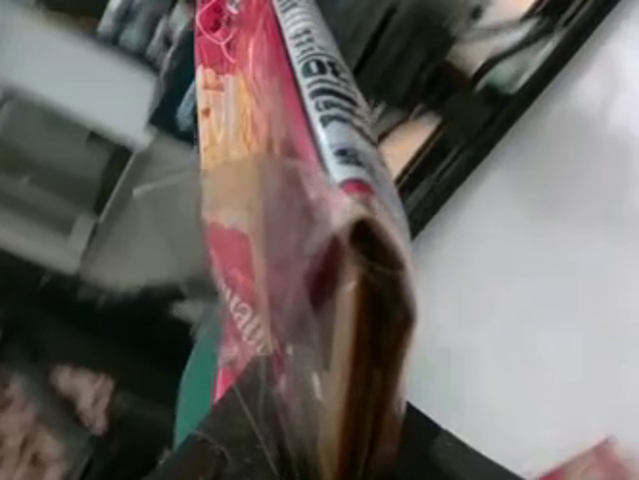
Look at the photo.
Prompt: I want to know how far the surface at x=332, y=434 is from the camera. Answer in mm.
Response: about 67 mm

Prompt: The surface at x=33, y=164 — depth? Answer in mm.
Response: about 4425 mm

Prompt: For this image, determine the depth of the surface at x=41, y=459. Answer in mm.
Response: about 2258 mm

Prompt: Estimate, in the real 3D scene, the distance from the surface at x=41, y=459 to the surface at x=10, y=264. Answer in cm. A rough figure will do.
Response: about 206 cm

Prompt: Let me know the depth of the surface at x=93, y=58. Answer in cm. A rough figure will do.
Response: about 436 cm

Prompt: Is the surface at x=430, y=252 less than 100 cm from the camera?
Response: yes

